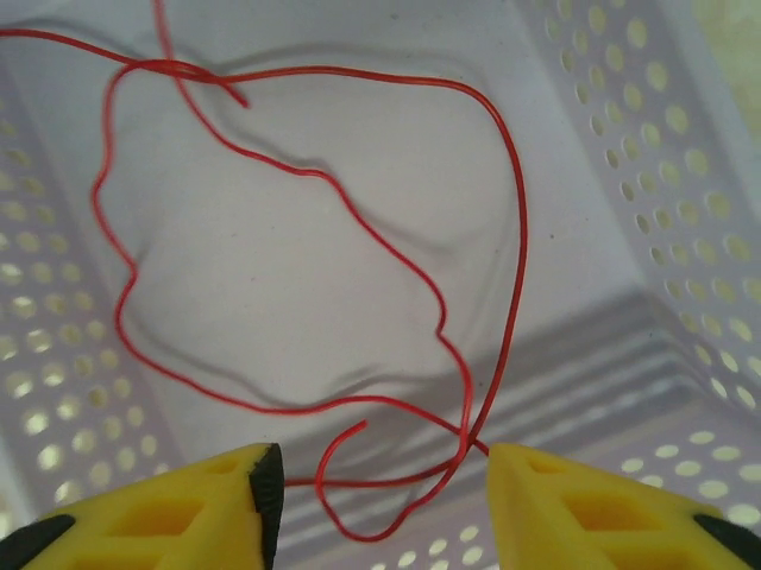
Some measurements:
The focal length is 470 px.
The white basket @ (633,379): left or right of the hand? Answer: Right
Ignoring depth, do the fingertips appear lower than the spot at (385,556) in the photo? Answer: No
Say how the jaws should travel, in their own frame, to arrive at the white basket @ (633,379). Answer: Right 114 mm, down 56 mm and forward 103 mm
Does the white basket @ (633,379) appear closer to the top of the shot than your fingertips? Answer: Yes
